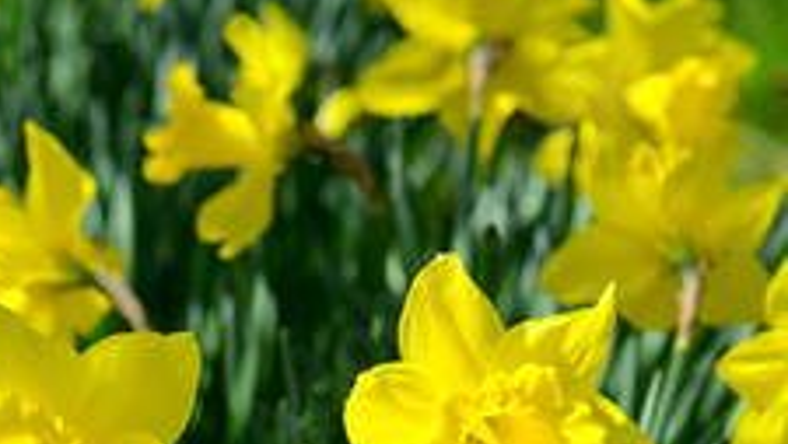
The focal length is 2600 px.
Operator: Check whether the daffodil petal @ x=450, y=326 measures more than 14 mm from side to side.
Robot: yep
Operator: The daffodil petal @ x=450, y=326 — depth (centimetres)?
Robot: 68.6
